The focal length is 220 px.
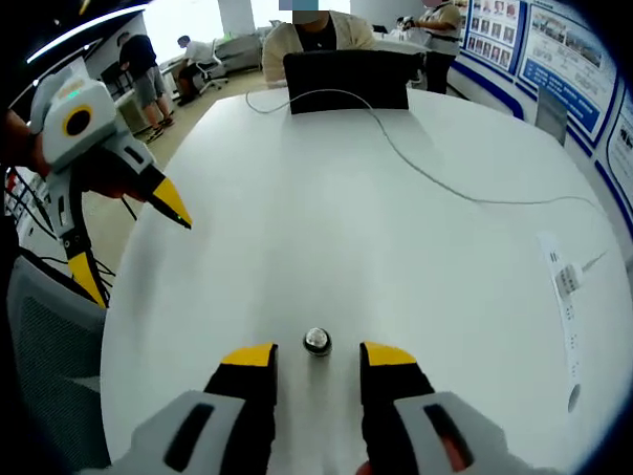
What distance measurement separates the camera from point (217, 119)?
1.251 feet

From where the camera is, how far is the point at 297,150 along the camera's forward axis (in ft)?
0.938

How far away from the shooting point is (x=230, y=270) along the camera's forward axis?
7.68 inches

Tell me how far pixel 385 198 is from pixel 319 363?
0.175 metres

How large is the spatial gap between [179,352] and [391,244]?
0.223 metres

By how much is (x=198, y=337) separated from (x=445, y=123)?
1.627 feet

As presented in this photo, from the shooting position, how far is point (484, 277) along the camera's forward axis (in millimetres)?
170

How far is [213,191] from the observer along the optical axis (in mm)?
256

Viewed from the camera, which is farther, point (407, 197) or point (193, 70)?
point (193, 70)

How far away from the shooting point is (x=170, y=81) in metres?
2.285

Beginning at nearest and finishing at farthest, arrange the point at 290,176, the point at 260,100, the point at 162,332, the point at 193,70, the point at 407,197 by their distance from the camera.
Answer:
the point at 162,332, the point at 407,197, the point at 290,176, the point at 260,100, the point at 193,70

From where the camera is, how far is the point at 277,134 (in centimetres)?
31.4

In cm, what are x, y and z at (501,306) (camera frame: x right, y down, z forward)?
(18.1, 6.7, 15.2)

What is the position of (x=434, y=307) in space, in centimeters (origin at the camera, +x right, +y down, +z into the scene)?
(10.1, 6.0, 16.3)

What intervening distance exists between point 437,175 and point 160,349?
1.217 feet

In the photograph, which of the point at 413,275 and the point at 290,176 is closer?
the point at 413,275

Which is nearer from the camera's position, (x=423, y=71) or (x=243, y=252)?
(x=243, y=252)

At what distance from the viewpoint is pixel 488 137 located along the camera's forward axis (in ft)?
1.009

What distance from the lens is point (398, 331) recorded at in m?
0.156

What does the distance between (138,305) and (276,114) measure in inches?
14.62

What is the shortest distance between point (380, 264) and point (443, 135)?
278 mm

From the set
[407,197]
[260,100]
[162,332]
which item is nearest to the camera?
[162,332]

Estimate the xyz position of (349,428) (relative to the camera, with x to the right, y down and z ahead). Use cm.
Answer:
(2.4, 14.2, 11.7)
